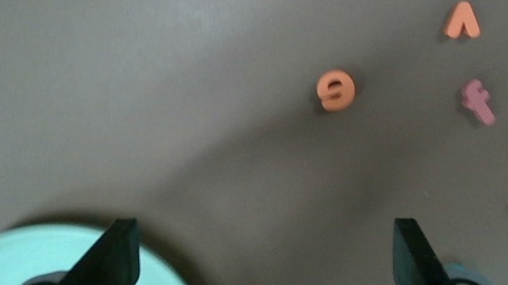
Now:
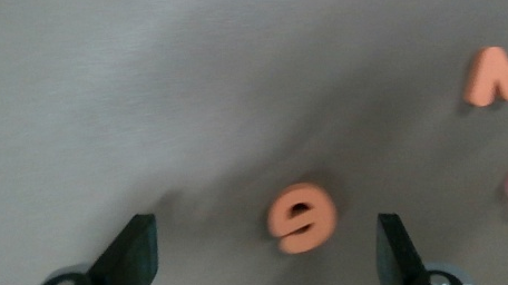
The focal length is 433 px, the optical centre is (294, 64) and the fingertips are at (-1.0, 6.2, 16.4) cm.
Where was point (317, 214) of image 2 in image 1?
[344, 89]
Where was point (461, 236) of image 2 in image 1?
[429, 116]
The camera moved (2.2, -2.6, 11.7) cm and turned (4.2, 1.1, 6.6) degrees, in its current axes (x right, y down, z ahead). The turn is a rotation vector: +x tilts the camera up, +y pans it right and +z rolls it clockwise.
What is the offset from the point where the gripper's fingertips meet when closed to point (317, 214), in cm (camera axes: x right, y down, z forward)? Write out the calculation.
Match in image 1: (344, 89)
Lens distortion: small
Without the rotation = (344, 89) rotated by (-4.2, -1.1, -6.6) degrees = (340, 115)
Shift in y = 115 - 214 = -99 px
Pixels from centre = 115 - 64 = 51 px
Depth = (focal length * move down - pixels from centre * move ahead) / shift = (433 * (-2.6) - 51 * 11.7) / (-99) = (-1125.8 - 596.7) / (-99) = -1722.5 / (-99) = 17.4 cm
Right of the camera = (x - centre x) * depth / focal length = (317 - 294) * 17.4 / 433 = 0.9 cm
Down from the camera = (y - centre y) * depth / focal length = (214 - 64) * 17.4 / 433 = 6.0 cm
Offset = (right, down, depth) - fingertips = (0.9, 6.0, 17.4) - (-1.0, 6.2, 16.4) = (1.9, -0.2, 1.0) cm
Between the fingers? maybe
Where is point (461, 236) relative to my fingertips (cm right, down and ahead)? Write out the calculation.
Match in image 1: (429, 116)
Lens distortion: small
Without the rotation = (429, 116) rotated by (-4.2, -1.1, -6.6) degrees = (428, 133)
Shift in y = 133 - 236 = -103 px
Pixels from centre = 133 - 64 = 69 px
Depth = (focal length * move down - pixels from centre * move ahead) / shift = (433 * (-2.6) - 69 * 11.7) / (-103) = (-1125.8 - 807.3) / (-103) = -1933.1 / (-103) = 18.8 cm
Right of the camera = (x - centre x) * depth / focal length = (461 - 294) * 18.8 / 433 = 7.3 cm
Down from the camera = (y - centre y) * depth / focal length = (236 - 64) * 18.8 / 433 = 7.5 cm
Offset = (right, down, depth) - fingertips = (7.3, 7.5, 18.8) - (-1.0, 6.2, 16.4) = (8.3, 1.3, 2.4) cm
Between the fingers? no
